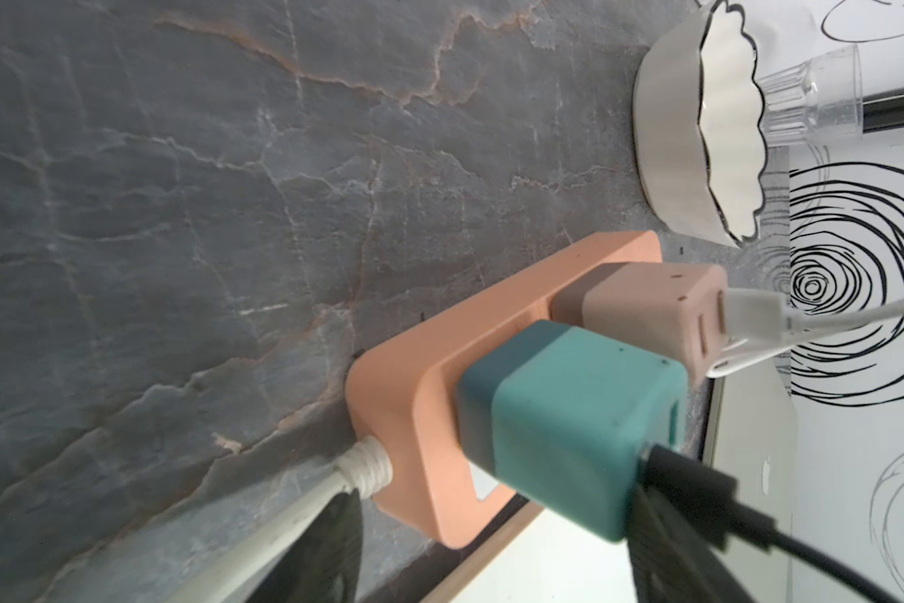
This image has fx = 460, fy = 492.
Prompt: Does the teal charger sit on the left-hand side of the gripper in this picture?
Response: no

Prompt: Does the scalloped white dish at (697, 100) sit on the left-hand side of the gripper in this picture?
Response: no

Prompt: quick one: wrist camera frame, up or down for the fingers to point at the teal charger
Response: up

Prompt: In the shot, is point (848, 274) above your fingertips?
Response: yes

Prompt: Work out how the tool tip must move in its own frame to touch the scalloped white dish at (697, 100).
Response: right by 10.6 cm, up by 4.7 cm and forward by 17.7 cm

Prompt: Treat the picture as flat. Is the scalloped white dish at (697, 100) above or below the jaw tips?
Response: above

